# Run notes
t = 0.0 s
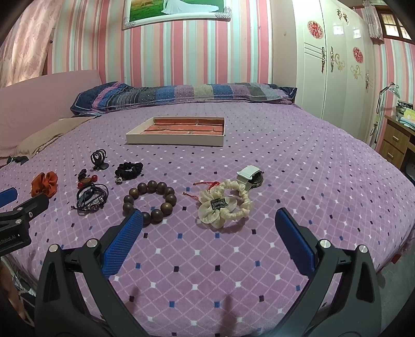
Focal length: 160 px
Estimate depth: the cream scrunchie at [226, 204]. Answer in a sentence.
The z-distance from the camera to the cream scrunchie at [226, 204] is 24.1cm.
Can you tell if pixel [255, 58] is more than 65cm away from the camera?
yes
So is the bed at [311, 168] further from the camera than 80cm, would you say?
no
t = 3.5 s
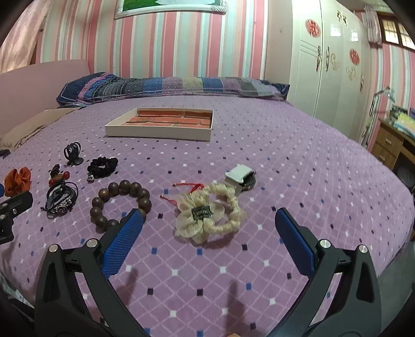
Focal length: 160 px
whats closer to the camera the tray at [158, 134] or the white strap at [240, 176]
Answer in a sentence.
The tray at [158, 134] and the white strap at [240, 176] differ in depth, and the closer of them is the white strap.
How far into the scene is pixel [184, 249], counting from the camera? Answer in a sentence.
From where the picture was taken, pixel [184, 249] is about 16.7cm away.
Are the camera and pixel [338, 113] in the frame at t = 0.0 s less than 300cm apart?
yes
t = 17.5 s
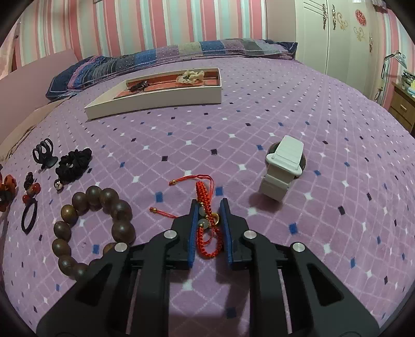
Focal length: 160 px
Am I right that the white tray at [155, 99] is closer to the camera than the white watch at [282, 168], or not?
no
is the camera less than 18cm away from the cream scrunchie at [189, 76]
no
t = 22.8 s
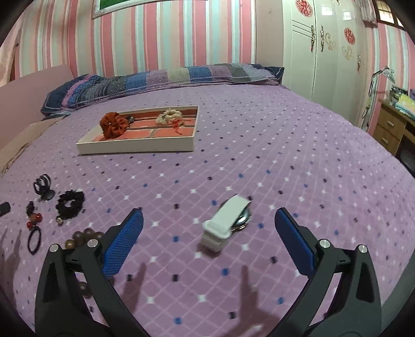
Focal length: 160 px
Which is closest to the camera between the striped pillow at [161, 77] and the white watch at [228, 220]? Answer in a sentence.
Between the striped pillow at [161, 77] and the white watch at [228, 220], the one that comes first in depth is the white watch.
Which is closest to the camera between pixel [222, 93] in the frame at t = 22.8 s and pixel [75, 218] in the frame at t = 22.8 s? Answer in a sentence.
Comparing pixel [222, 93] in the frame at t = 22.8 s and pixel [75, 218] in the frame at t = 22.8 s, the smaller distance from the camera belongs to pixel [75, 218] in the frame at t = 22.8 s.
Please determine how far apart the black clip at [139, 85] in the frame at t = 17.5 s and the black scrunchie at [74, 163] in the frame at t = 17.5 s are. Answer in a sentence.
In the real scene, the black clip at [139, 85] in the frame at t = 17.5 s and the black scrunchie at [74, 163] in the frame at t = 17.5 s are separated by 40.9cm, point to point.
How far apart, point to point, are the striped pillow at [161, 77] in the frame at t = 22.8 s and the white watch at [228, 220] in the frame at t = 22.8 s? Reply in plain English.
Straight-line distance, the striped pillow at [161, 77] in the frame at t = 22.8 s to the white watch at [228, 220] in the frame at t = 22.8 s: 117.6cm.
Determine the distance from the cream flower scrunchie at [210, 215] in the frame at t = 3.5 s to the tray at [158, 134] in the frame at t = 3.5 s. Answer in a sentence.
As the crow flies, the cream flower scrunchie at [210, 215] in the frame at t = 3.5 s to the tray at [158, 134] in the frame at t = 3.5 s is 30.4cm.
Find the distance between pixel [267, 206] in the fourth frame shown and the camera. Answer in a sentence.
The distance from the camera to pixel [267, 206] in the fourth frame shown is 21.1cm.
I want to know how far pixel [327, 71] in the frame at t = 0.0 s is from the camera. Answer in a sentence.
The range from the camera to pixel [327, 71] in the frame at t = 0.0 s is 111.0cm.
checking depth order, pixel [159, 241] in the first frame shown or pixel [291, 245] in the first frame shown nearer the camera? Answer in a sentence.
Comparing how far pixel [159, 241] in the first frame shown and pixel [291, 245] in the first frame shown are from the camera, the nearer is pixel [291, 245] in the first frame shown.
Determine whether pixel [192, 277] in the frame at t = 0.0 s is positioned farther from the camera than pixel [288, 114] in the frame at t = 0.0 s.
no
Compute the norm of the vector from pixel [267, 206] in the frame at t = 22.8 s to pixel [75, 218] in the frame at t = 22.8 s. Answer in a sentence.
A straight line from pixel [267, 206] in the frame at t = 22.8 s to pixel [75, 218] in the frame at t = 22.8 s would be 30.1cm long.
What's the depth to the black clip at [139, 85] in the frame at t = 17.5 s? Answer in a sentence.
As far as I can tell, the black clip at [139, 85] in the frame at t = 17.5 s is 45.9cm from the camera.
